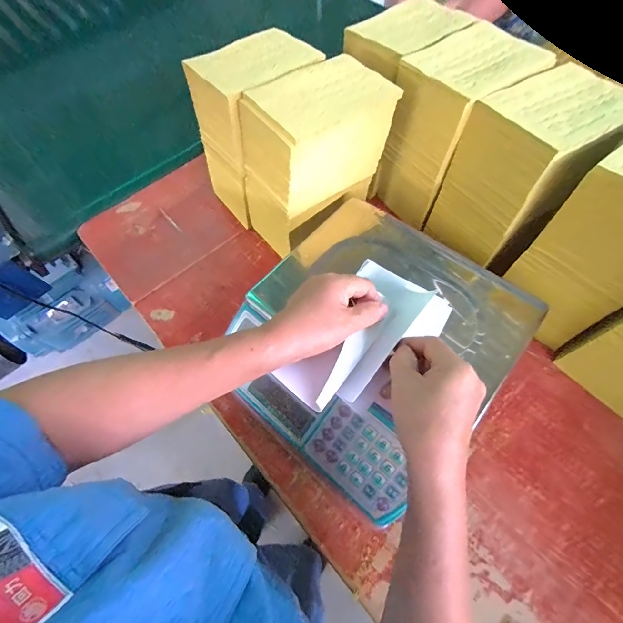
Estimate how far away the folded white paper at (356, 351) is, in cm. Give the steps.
Edges: (415, 284), (312, 410)
Physical span ≈ 17.8 cm
Apparent span = √((415 - 312)² + (410 - 284)²) = 163 px
Focal length ≈ 340 px
Depth = focal length · physical span / apparent span = 340 · 17.8 / 163 = 37.1 cm
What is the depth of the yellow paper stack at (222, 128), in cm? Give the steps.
Edges: (294, 36), (220, 201)
Physical span ≈ 29.7 cm
Apparent span = √((294 - 220)² + (201 - 36)²) = 181 px
Depth = focal length · physical span / apparent span = 340 · 29.7 / 181 = 55.8 cm
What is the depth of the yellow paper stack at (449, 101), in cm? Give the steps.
Edges: (507, 33), (374, 193)
Physical span ≈ 32.4 cm
Apparent span = √((507 - 374)² + (193 - 33)²) = 208 px
Depth = focal length · physical span / apparent span = 340 · 32.4 / 208 = 53.0 cm
